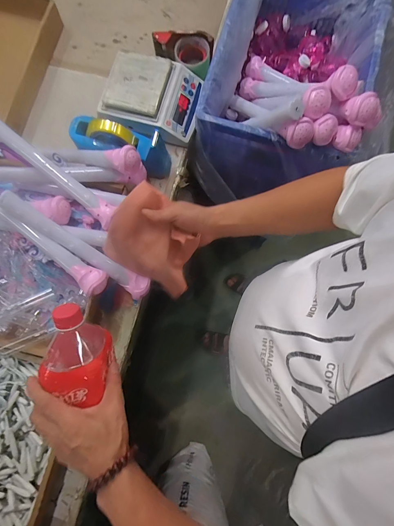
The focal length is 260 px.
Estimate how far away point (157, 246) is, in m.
0.373
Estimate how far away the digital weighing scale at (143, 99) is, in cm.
62.6
